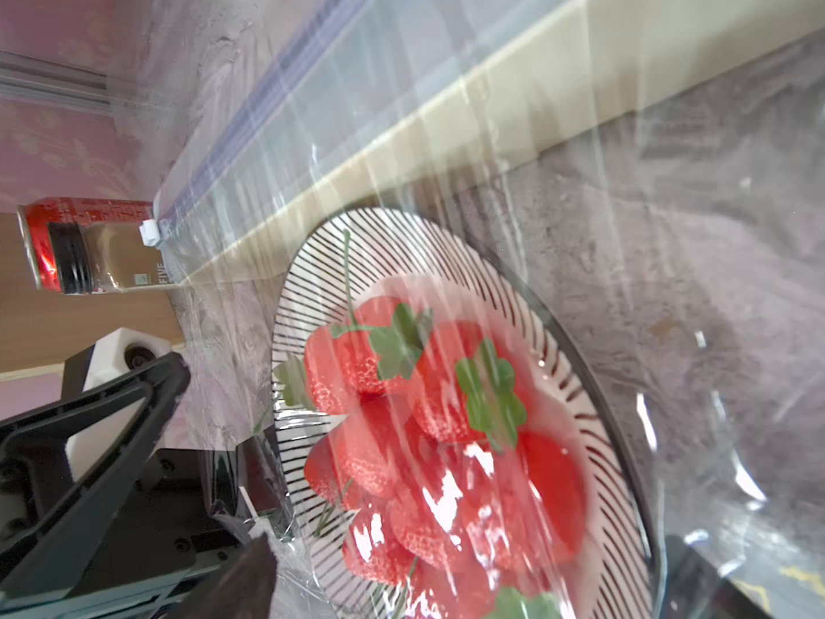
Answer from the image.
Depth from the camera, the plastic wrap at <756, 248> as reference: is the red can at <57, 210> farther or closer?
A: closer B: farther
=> B
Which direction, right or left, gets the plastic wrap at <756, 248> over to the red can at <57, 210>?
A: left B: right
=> A
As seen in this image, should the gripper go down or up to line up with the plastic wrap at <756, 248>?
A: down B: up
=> B
